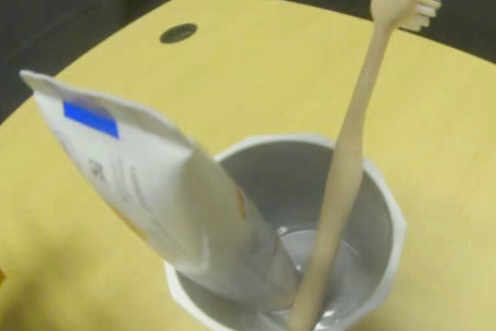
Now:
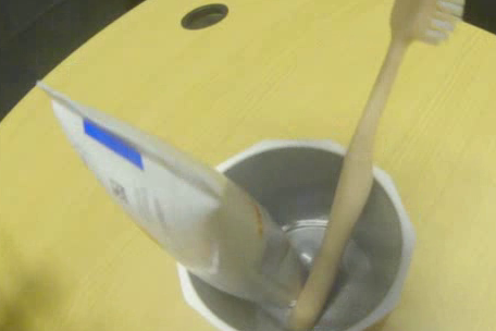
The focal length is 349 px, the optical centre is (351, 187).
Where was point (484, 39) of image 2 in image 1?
[402, 37]
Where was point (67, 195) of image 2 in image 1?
[62, 165]
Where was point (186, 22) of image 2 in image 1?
[164, 38]
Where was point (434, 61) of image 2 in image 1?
[352, 56]
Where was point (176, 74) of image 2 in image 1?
[153, 76]
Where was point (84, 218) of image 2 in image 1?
[72, 179]
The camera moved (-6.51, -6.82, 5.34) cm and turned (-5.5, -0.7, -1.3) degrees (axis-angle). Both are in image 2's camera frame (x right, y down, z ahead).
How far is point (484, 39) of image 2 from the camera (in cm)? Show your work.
Match in image 1: (402, 37)
Lens distortion: too large to triangulate
Depth ≈ 31.0 cm
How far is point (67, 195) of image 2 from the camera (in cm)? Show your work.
Match in image 1: (62, 165)
Lens distortion: too large to triangulate
Depth ≈ 22.3 cm
